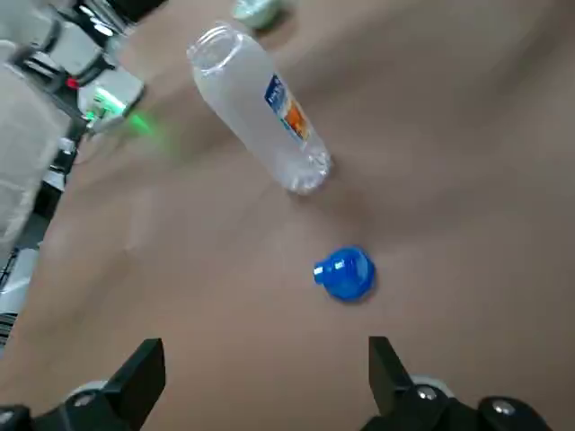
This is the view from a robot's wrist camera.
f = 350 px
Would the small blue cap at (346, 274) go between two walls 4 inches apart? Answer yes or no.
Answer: yes
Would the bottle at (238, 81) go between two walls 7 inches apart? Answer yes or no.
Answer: yes
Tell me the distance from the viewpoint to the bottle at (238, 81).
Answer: approximately 14.7 inches
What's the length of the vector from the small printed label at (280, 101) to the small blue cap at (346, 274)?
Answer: approximately 8.6 inches
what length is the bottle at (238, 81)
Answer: approximately 9.6 inches
